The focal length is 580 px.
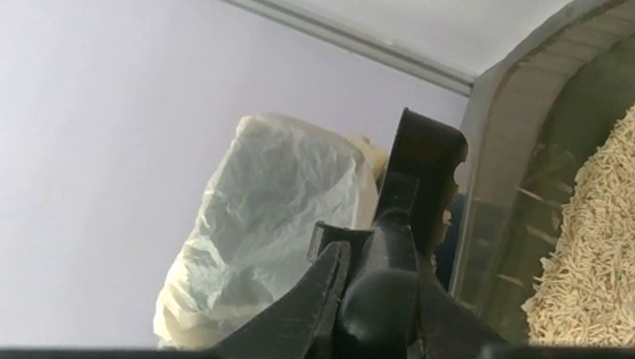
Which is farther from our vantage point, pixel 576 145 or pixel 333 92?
pixel 333 92

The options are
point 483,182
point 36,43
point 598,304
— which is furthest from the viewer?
point 36,43

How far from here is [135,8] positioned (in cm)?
92.7

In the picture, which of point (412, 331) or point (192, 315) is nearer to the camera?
point (412, 331)

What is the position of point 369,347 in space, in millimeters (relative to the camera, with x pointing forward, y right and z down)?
(93, 9, 28)

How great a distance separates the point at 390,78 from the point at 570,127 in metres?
0.59

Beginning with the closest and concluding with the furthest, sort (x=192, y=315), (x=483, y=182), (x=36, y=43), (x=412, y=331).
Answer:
(x=412, y=331) < (x=483, y=182) < (x=192, y=315) < (x=36, y=43)

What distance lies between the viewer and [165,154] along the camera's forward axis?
3.018ft

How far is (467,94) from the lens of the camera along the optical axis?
0.94 metres

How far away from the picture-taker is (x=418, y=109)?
0.95 m

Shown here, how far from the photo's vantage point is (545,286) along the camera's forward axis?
0.37 metres

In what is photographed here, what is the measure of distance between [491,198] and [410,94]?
607 mm

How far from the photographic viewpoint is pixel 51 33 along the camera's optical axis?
0.92m

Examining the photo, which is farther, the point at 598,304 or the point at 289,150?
the point at 289,150

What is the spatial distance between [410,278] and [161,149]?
2.803 feet

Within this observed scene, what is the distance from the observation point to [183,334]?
40.7 cm

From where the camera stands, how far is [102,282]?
906mm

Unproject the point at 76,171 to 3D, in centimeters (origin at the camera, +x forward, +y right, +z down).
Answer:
(91.1, -36.0, -1.2)

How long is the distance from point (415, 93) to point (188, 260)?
62.5 centimetres

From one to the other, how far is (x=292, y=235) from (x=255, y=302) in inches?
2.05

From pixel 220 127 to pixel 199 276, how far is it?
1.791 feet

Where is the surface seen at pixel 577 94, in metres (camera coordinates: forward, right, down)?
(0.360, 0.171, -0.056)

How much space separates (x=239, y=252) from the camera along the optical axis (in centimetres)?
40.0
